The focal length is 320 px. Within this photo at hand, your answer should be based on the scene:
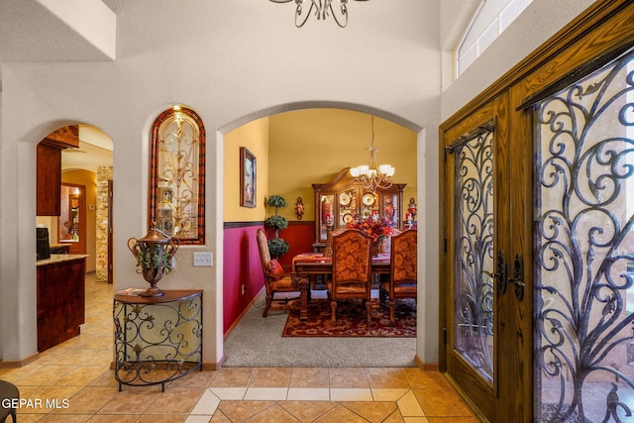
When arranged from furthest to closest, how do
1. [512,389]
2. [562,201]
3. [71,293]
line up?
[71,293] > [512,389] > [562,201]

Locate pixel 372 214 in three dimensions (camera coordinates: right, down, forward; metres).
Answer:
(1.08, 0.06, 6.23)

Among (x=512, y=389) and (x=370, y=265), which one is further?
(x=370, y=265)

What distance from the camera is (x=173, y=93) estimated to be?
2910mm

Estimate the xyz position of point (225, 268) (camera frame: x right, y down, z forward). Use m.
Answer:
(-1.07, 0.67, 3.77)

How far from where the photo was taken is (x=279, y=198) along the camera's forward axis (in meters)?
6.64

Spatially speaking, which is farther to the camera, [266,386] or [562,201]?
[266,386]

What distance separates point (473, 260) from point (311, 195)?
4.85 meters

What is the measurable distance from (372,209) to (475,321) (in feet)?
13.3

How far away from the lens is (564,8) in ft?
4.84

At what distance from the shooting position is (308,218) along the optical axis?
6965 mm

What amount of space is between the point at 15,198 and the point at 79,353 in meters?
1.62

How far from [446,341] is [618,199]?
1916 millimetres

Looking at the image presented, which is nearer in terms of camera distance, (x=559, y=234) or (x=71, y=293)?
(x=559, y=234)

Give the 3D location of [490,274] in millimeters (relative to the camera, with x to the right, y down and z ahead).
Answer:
(1153, 420, 2133)

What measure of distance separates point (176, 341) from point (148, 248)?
3.02 ft

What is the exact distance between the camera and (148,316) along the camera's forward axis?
112 inches

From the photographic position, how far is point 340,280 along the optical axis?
3.89 m

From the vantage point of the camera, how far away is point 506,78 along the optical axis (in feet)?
6.22

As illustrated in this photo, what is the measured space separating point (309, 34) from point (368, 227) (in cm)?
248

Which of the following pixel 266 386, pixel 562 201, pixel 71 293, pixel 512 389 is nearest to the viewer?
pixel 562 201

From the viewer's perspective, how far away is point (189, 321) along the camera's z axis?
289 centimetres

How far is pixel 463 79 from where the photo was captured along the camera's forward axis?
2480 mm
